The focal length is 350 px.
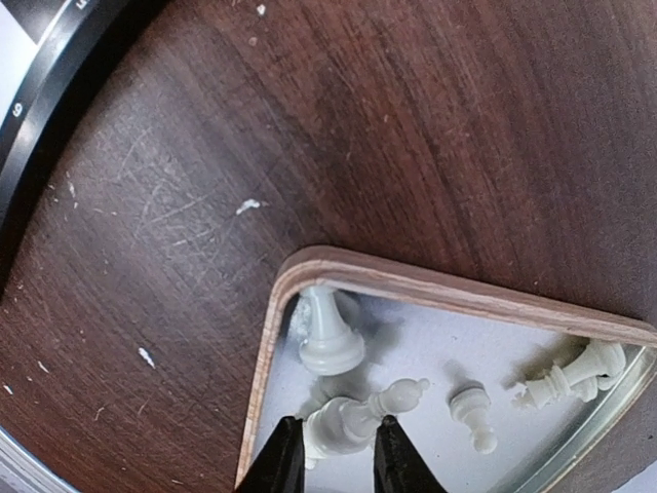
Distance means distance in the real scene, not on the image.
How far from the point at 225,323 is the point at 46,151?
73mm

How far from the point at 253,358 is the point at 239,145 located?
0.066 metres

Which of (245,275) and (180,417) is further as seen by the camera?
(180,417)

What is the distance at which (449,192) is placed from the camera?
0.283 feet

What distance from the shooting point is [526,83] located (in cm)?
7.5

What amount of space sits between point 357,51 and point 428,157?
0.031m

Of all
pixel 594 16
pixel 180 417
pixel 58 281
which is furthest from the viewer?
pixel 180 417

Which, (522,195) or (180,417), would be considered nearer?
(522,195)

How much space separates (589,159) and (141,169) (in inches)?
5.03

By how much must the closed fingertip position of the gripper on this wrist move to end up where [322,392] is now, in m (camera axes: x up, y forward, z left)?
(0.005, 0.018, 0.005)

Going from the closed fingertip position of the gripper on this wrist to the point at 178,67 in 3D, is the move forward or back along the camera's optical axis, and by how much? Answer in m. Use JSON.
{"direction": "back", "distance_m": 0.020}

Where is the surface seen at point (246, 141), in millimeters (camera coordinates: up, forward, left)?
(25, 80, 21)

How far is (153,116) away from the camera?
0.249 feet

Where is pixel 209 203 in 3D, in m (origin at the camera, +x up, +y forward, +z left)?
(0.010, 0.086, 0.032)

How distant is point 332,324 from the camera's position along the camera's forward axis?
88 mm

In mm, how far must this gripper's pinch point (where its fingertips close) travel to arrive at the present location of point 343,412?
10

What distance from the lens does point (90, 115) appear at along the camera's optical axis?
0.243 ft

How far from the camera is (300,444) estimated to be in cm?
8.6

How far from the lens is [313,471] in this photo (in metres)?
0.132

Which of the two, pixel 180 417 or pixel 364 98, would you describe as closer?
pixel 364 98

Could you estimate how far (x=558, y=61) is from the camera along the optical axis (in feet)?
0.236

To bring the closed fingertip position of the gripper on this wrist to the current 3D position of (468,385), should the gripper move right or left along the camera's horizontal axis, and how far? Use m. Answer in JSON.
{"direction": "right", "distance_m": 0.047}

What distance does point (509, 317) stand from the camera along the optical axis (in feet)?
0.289

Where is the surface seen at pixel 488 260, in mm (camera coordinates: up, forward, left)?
(-5, 95, -45)

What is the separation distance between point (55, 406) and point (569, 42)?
24.8 centimetres

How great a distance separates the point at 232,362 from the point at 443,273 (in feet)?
0.236

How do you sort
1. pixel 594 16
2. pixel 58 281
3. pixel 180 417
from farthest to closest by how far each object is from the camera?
pixel 180 417 > pixel 58 281 > pixel 594 16
